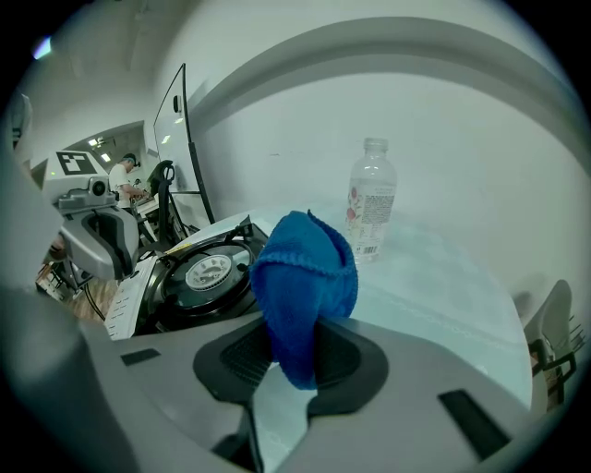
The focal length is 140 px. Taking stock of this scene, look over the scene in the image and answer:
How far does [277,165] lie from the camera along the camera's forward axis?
0.75 m

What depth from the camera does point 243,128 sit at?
0.73m

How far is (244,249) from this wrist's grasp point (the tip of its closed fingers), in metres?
0.13

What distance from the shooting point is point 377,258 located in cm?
27.9

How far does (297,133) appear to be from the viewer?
0.59m

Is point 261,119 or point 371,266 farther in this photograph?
point 261,119

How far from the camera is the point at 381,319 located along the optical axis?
0.18 m

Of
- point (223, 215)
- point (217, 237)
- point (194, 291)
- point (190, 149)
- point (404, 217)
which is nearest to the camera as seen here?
point (194, 291)

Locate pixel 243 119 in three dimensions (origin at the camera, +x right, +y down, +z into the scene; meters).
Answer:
(-0.333, -0.772, 0.693)

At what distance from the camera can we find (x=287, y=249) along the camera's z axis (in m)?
0.09

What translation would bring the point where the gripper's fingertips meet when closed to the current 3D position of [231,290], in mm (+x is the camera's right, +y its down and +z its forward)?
(-60, -1, 27)

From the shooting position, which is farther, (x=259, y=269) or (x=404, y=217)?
(x=404, y=217)

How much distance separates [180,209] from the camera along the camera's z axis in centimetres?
229.2

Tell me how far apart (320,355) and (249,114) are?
3.490ft

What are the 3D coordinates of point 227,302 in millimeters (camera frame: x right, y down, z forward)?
(-69, 63, 127)

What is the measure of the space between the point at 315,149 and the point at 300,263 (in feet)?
2.25

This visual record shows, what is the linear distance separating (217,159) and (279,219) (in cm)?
100.6

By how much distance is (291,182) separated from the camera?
2.493 ft

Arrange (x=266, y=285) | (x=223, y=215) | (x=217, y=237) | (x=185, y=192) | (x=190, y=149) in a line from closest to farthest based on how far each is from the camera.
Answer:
(x=266, y=285)
(x=217, y=237)
(x=190, y=149)
(x=185, y=192)
(x=223, y=215)

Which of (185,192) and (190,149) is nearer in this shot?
(190,149)

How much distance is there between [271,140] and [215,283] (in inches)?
32.30

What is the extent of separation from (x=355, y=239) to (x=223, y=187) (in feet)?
4.14

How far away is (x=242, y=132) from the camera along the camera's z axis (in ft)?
2.46

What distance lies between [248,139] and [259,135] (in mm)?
106

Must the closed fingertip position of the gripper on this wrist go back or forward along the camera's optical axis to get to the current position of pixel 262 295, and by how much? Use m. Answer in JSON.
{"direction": "back", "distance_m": 0.025}

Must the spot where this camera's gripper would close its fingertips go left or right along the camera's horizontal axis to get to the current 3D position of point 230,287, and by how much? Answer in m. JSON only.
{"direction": "left", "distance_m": 0.062}

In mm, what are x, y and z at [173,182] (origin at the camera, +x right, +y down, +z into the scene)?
(-1217, -580, 1064)
